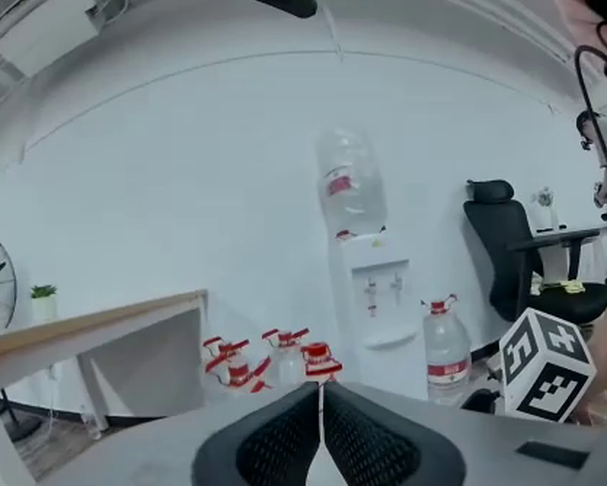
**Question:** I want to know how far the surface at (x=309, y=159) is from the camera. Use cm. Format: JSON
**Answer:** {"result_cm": 111.0}

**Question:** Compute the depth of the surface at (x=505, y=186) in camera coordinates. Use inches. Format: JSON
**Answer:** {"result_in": 41.8}

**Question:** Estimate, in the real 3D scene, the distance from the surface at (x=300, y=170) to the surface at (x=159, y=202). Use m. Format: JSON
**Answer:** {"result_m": 0.738}

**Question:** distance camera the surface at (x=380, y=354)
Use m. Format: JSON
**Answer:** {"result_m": 0.732}

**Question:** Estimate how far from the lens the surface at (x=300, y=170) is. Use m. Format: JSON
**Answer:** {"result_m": 1.099}

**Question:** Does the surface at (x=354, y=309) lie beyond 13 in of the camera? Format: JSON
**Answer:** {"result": true}

